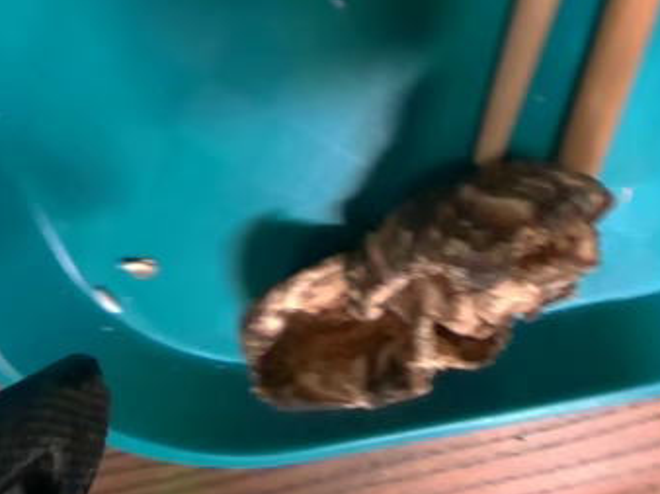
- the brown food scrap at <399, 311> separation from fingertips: 1.5cm
